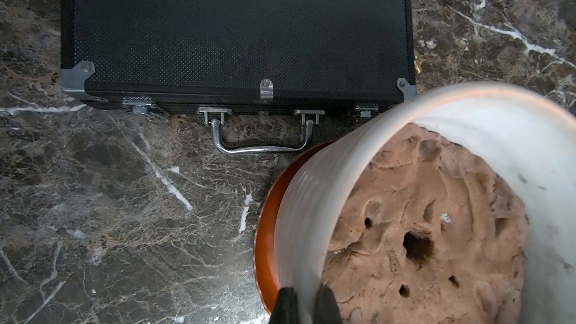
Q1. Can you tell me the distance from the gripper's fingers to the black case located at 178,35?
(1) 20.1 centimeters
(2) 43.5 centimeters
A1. 1

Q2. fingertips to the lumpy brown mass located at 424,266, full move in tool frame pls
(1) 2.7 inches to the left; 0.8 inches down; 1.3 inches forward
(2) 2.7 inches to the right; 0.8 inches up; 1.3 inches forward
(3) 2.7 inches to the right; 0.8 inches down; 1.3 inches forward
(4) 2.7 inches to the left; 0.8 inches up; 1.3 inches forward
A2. 3

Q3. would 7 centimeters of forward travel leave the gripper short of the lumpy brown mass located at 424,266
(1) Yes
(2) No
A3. 2

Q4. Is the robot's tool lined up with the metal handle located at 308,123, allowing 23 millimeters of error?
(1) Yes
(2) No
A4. 1

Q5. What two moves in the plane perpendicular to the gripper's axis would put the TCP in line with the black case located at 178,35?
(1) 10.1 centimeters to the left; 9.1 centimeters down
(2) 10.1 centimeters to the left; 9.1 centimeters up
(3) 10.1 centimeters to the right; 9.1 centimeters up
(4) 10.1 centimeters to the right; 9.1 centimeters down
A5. 2

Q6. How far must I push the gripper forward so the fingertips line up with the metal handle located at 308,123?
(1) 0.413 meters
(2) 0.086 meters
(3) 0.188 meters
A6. 3

